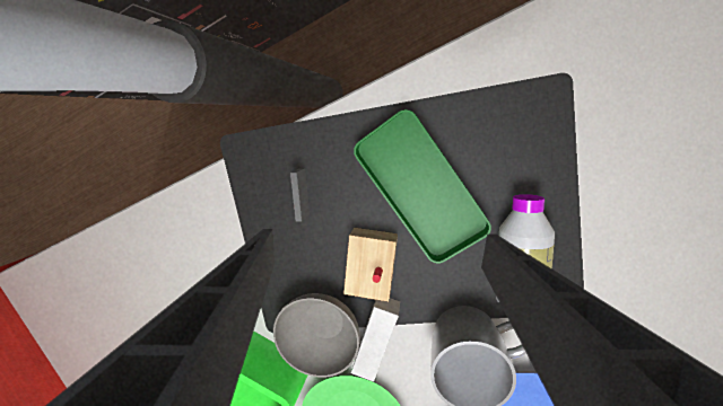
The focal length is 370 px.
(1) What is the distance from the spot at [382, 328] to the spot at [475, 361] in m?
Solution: 0.127
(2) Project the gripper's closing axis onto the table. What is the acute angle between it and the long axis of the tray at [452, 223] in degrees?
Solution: 52
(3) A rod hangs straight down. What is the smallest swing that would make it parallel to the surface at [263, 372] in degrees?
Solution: 0
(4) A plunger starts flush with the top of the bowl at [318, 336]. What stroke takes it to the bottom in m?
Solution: 0.040
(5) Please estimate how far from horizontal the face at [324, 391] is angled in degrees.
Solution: 22
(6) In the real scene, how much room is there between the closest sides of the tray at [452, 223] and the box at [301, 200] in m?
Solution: 0.067
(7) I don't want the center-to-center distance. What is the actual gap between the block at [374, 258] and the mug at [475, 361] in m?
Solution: 0.065
